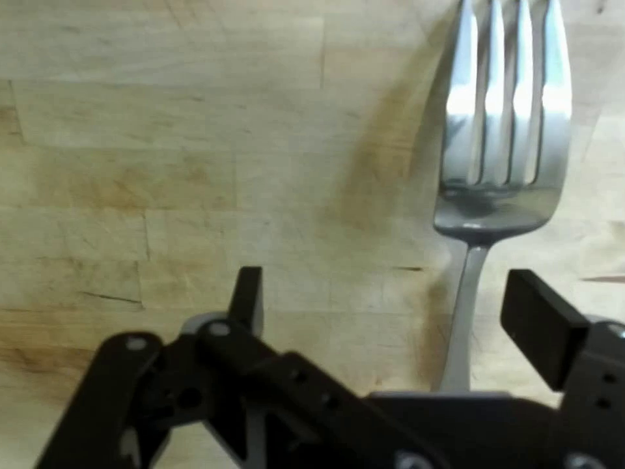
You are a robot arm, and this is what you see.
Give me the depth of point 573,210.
Somewhere near 18.9 cm.
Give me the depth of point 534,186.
Somewhere near 16.1 cm.
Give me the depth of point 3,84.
Somewhere near 15.6 cm.
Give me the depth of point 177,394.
Somewhere near 11.1 cm.
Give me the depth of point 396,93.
Somewhere near 16.4 cm.
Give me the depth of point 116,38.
Somewhere near 15.2 cm.
